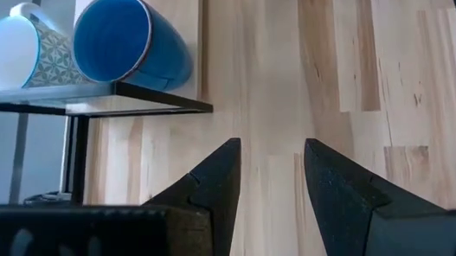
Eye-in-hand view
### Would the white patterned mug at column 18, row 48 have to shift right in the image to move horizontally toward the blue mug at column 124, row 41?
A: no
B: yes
B

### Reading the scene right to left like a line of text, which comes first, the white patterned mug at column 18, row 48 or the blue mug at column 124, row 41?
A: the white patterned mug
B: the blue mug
B

